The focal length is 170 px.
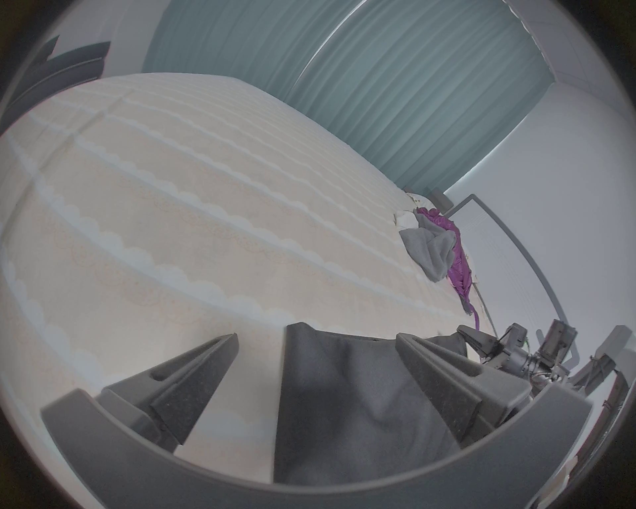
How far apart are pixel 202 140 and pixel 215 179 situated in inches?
3.96

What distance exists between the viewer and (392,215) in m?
0.507

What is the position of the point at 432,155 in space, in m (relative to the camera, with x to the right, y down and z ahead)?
(1.046, -0.903, 1.253)

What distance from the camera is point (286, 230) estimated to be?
0.623ft

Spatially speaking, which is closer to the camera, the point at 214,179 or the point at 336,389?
the point at 336,389

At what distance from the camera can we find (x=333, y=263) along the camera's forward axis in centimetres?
20.4

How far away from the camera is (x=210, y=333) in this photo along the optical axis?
0.093 metres

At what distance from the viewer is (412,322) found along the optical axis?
0.775 feet

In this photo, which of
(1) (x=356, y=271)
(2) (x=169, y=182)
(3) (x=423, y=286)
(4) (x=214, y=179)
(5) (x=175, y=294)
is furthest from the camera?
(3) (x=423, y=286)

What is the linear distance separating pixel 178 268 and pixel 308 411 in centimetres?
13.0

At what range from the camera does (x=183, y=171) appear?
0.147m

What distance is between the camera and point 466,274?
529mm

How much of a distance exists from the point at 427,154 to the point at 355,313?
1.734m

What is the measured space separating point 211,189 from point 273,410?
0.662ft

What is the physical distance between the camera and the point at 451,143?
112.0 cm

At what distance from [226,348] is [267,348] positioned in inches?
1.47

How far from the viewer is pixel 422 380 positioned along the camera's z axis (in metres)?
0.060

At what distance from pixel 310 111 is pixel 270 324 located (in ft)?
5.030

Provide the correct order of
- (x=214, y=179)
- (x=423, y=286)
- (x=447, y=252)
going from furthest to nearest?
(x=447, y=252) → (x=423, y=286) → (x=214, y=179)

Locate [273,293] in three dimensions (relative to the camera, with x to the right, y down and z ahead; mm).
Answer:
(-36, 31, 138)

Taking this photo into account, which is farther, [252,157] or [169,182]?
[252,157]

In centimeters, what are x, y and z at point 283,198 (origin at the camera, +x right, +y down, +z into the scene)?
(-4.6, -7.5, 22.1)

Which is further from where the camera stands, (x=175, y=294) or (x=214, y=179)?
(x=214, y=179)
